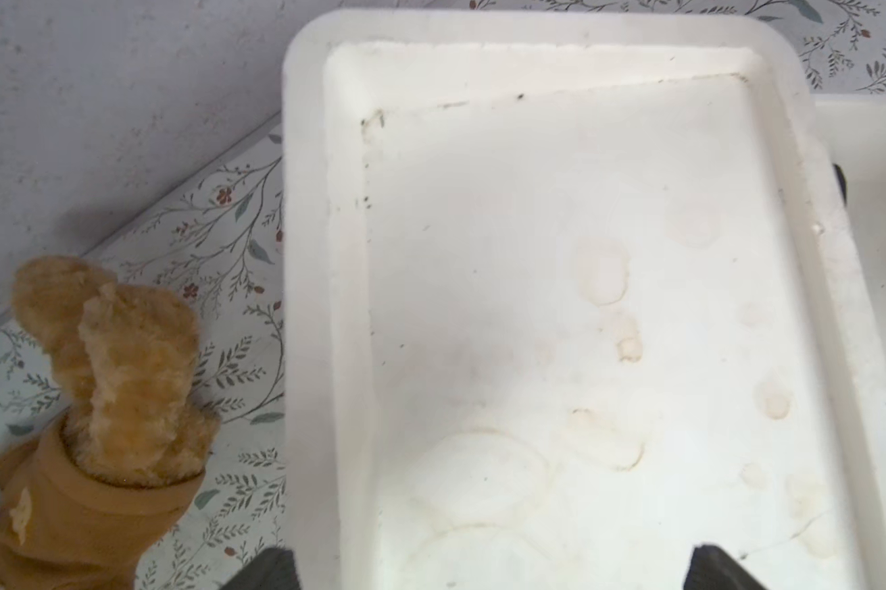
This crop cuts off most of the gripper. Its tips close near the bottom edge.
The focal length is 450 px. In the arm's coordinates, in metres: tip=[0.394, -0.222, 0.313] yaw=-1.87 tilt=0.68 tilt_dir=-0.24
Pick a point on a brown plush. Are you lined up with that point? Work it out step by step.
Brown plush: at (96, 404)
Going straight down, the gripper lands at: (514, 511)
Error right in the picture ≈ -0.287 m
Error up in the picture ≈ 0.037 m
Picture right, in the arm's axes = (cos(yaw), sin(yaw)) = (cos(-1.87), sin(-1.87)) = (-0.295, -0.956)
Picture up, in the arm's axes = (-sin(yaw), cos(yaw)) = (0.956, -0.295)
Move = error right × picture right + error up × picture up = -0.287 × (-0.295, -0.956) + 0.037 × (0.956, -0.295) = (0.120, 0.263) m
Target = tip + move = (0.394, -0.222) + (0.120, 0.263) = (0.514, 0.041) m
Distance to move = √(0.120² + 0.263²) = 0.289 m
Lined up (within 0.02 m)? 0.289 ≥ 0.02, so no
